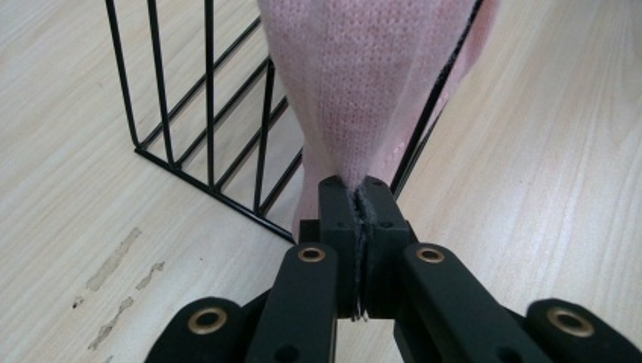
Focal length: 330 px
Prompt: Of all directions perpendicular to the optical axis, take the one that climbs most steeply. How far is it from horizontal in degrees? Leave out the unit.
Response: 25

